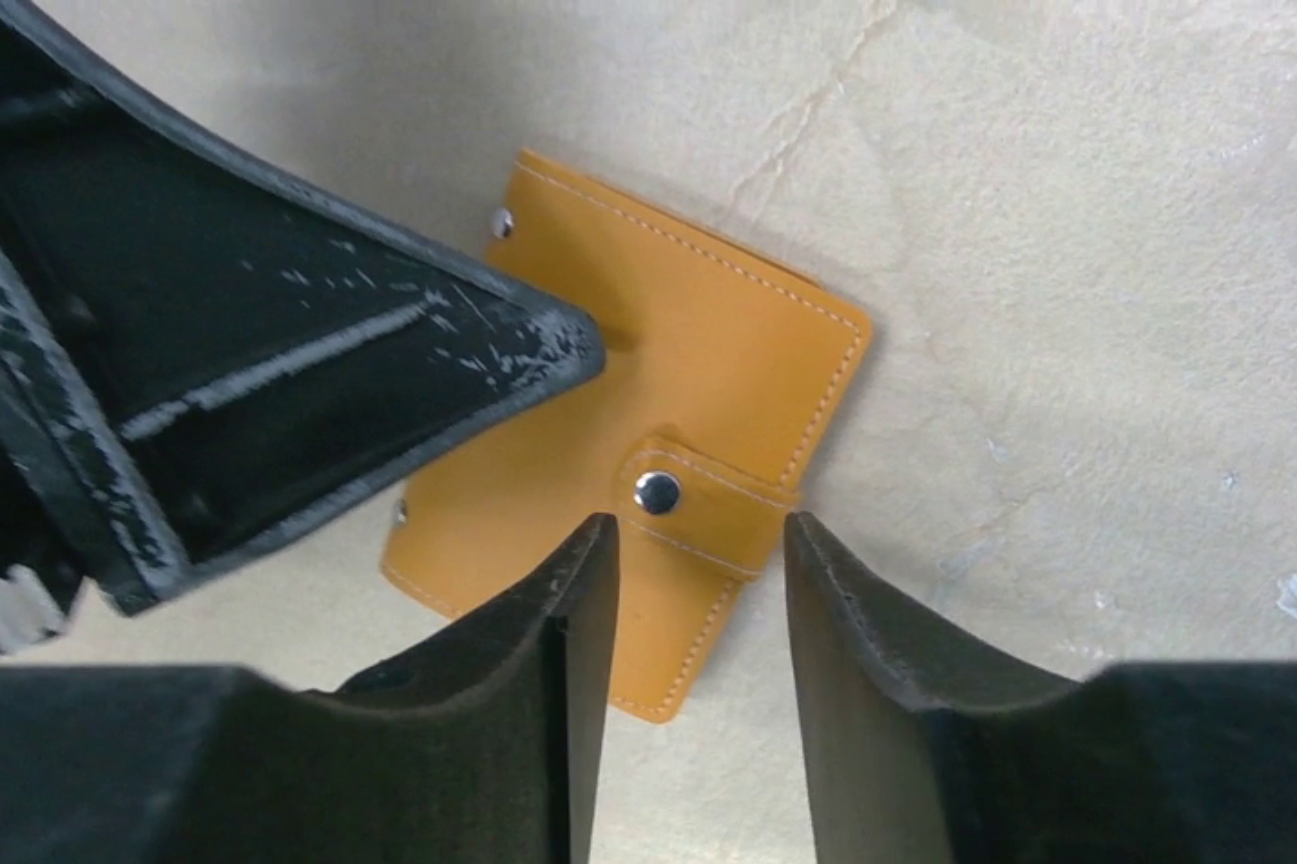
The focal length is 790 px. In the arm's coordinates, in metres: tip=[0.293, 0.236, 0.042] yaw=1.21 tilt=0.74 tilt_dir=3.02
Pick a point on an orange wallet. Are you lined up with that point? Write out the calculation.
Orange wallet: pixel (674, 444)
Going straight down, the gripper lands at: (722, 499)
Gap right in the image ~ -0.010 m
Gap up in the image ~ 0.012 m
Image right, in the arm's axes = (cos(yaw), sin(yaw)) = (cos(1.21), sin(1.21)) = (0.353, 0.936)
Image up, in the arm's axes = (-sin(yaw), cos(yaw)) = (-0.936, 0.353)
Move = gap right * image right + gap up * image up = -0.010 * (0.353, 0.936) + 0.012 * (-0.936, 0.353) = (-0.015, -0.005) m
Goal = tip + move = (0.293, 0.236) + (-0.015, -0.005) = (0.278, 0.231) m
Distance to move = sqrt((-0.015)**2 + (-0.005)**2) = 0.016 m
Lined up (within 0.02 m)? 0.016 < 0.02, so yes
